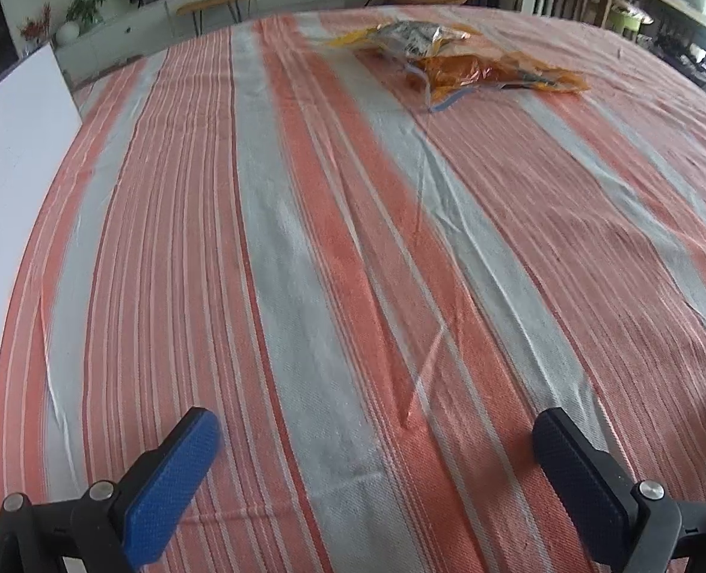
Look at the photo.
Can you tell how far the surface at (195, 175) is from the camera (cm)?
Roughly 19.0 centimeters

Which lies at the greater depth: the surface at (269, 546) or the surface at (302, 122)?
The surface at (302, 122)

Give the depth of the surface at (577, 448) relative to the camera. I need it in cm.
Roughly 7.7 centimeters

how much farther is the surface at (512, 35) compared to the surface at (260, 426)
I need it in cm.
Roughly 22.6 centimeters

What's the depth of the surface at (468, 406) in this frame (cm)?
Roughly 11.2 centimeters

